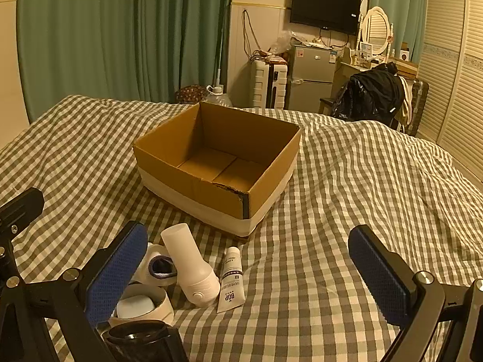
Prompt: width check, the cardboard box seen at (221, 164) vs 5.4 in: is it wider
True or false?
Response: true

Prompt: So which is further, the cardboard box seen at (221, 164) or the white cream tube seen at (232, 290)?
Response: the cardboard box

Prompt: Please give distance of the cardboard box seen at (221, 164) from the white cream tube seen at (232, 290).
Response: 11.1 in

